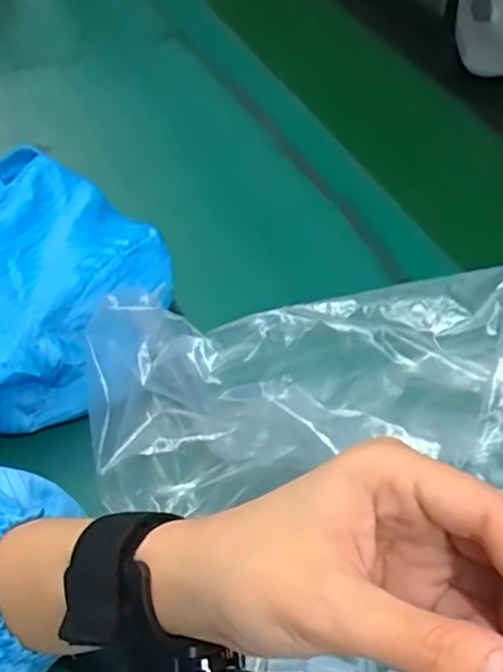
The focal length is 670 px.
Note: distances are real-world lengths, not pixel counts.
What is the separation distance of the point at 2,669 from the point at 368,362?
215 millimetres

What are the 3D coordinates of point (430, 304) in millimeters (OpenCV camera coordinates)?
(78, -11, 300)

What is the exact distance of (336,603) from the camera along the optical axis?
167 millimetres

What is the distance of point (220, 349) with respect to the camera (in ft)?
0.994

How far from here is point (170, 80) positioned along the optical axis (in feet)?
2.669

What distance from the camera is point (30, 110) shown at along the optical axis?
2.470ft

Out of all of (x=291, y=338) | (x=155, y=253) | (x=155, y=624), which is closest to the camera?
(x=155, y=624)

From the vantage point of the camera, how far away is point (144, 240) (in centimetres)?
41.3

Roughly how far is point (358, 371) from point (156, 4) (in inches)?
21.24

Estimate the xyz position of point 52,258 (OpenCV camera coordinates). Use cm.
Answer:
(-11.4, -4.0, 40.0)

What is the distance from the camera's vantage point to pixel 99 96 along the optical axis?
0.783 metres

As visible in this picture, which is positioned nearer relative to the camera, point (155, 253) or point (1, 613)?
point (1, 613)

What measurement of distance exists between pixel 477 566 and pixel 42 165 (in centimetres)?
38.3

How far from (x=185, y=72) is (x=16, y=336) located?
1.767 feet

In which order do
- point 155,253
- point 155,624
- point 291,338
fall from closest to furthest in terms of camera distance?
point 155,624, point 291,338, point 155,253

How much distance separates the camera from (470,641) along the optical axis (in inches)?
6.22

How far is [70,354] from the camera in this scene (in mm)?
377

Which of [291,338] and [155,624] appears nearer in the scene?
[155,624]

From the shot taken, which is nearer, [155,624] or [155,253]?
[155,624]

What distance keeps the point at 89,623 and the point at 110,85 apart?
0.688 meters

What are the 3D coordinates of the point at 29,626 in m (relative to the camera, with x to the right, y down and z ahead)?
(-0.083, 0.108, 0.234)

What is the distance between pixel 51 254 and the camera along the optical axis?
1.336ft

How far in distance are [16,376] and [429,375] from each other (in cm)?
21.5
